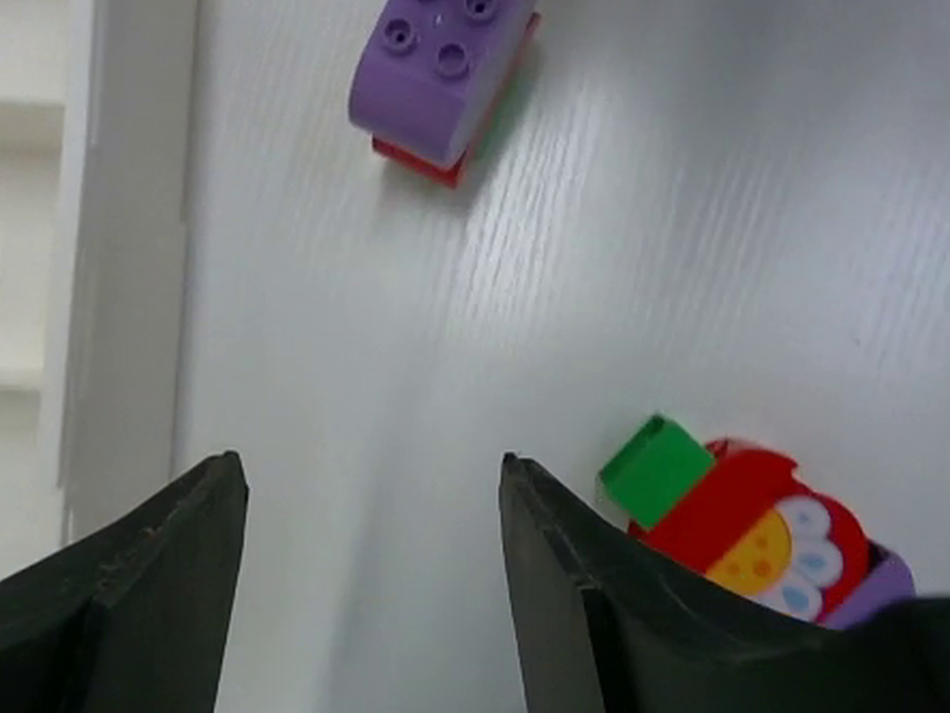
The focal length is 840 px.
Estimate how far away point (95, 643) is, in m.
0.082
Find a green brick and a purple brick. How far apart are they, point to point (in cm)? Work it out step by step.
Green brick: at (662, 463), depth: about 26.3 cm
Purple brick: at (443, 41), depth: about 22.1 cm
Difference in the image plane: about 13.6 cm
Depth difference = 26.3 - 22.1 = 4.2 cm
Straight-line distance = sqrt(difference in the image plane^2 + depth difference^2) = sqrt(13.6^2 + 4.2^2) = 14.2 cm
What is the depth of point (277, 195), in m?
0.308
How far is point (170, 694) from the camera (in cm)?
10.7
